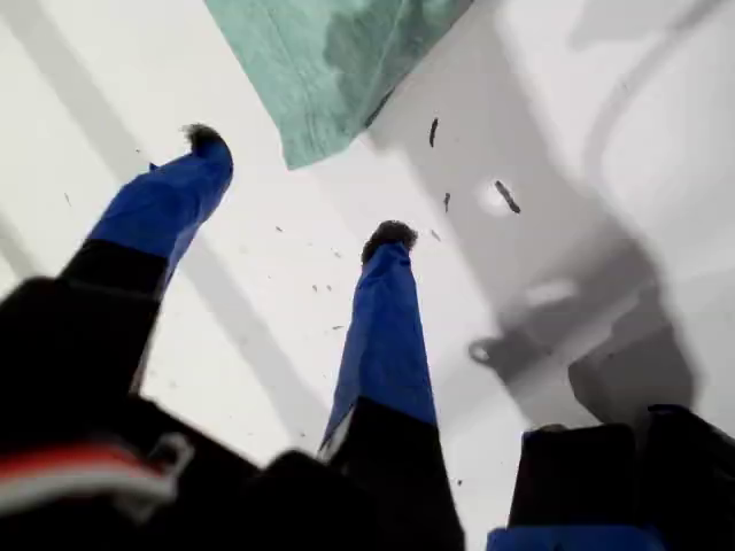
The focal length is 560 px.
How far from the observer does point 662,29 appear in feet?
0.546

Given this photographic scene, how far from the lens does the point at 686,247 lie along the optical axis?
0.194 meters

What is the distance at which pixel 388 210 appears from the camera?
238 mm

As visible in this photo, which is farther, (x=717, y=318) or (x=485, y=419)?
(x=485, y=419)

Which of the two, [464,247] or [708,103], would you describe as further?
[464,247]

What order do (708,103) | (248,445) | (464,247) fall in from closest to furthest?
(708,103) < (464,247) < (248,445)

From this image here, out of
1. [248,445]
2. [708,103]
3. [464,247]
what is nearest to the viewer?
[708,103]

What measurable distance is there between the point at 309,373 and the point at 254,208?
99 millimetres

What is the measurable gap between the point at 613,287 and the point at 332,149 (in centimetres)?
12.3

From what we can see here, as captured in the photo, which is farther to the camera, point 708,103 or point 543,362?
point 543,362

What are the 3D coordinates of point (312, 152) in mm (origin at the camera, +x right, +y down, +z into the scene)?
(-22, -53, 239)

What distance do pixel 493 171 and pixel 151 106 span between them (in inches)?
6.54

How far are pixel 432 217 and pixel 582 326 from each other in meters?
0.074

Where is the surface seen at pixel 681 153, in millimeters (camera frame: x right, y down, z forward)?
(101, -39, 180)

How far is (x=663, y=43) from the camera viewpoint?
168mm

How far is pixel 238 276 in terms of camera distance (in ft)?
0.981

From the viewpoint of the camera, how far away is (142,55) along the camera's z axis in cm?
25.7

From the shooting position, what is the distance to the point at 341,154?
0.771ft

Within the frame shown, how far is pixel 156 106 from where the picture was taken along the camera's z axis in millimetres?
268

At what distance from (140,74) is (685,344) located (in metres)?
0.258

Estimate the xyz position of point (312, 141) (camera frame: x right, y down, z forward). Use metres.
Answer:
(-0.021, -0.056, 0.236)

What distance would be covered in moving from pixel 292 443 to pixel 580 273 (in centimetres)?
21.2

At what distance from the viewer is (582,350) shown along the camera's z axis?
0.232 metres
